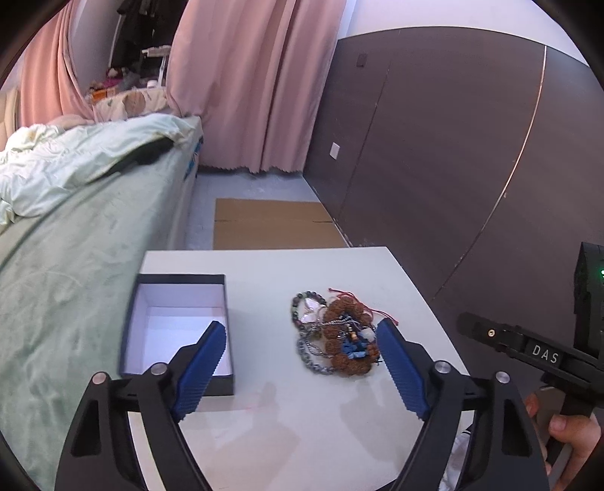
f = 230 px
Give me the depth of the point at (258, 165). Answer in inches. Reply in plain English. From where the picture was taken, the point at (258, 165) is about 61.5 inches away.
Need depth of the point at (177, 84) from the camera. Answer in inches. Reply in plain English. The point at (177, 84) has a depth from the camera of 36.5 inches.
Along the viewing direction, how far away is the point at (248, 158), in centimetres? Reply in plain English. The estimated depth of the point at (248, 158) from the camera is 153.6 centimetres.
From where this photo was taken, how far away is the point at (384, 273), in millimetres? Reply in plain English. In this image, the depth of the point at (384, 273) is roughly 396 millimetres.
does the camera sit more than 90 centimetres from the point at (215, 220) yes
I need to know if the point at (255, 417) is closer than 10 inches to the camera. yes
